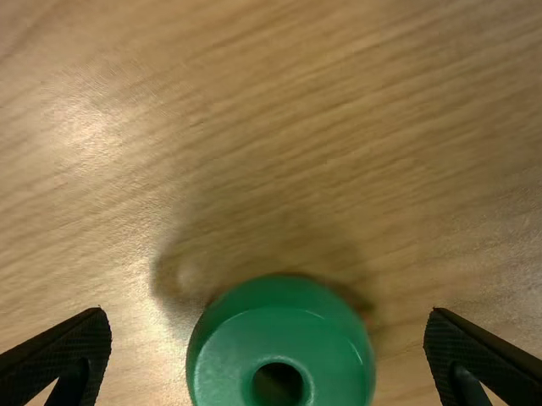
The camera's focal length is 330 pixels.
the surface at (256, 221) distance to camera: 110 mm.
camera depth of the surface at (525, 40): 97 mm.
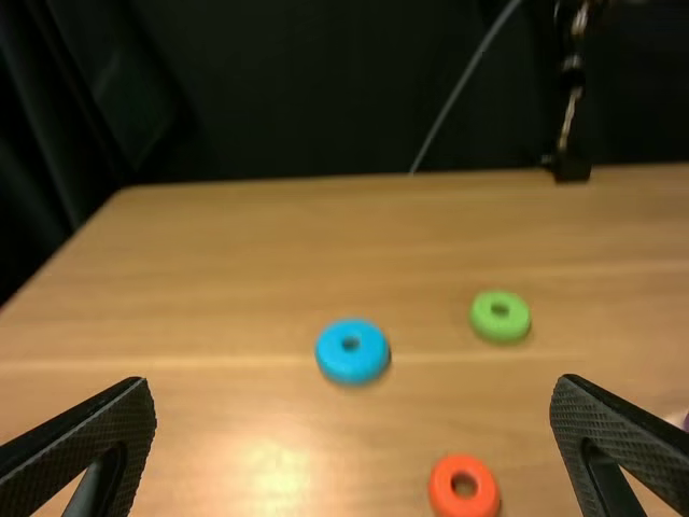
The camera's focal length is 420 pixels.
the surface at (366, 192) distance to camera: 612 mm.
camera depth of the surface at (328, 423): 321 mm.
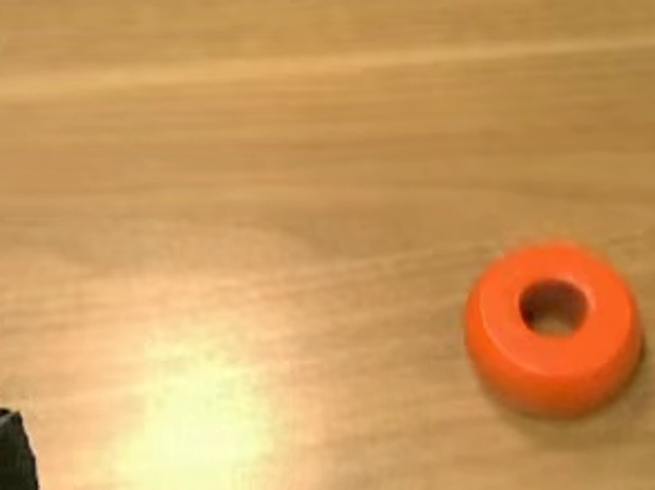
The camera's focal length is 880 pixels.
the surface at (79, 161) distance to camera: 281 mm.
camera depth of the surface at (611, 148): 259 mm.
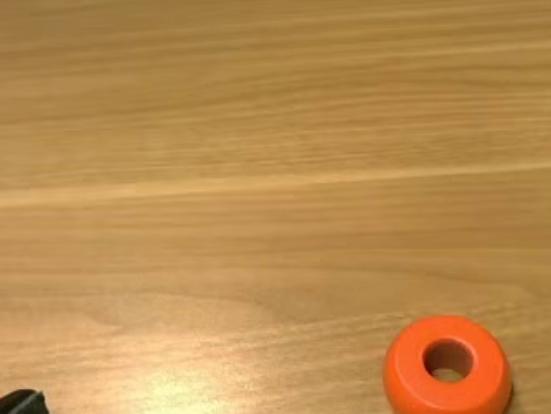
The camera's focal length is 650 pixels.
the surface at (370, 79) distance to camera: 365 mm.
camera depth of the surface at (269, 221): 292 mm.
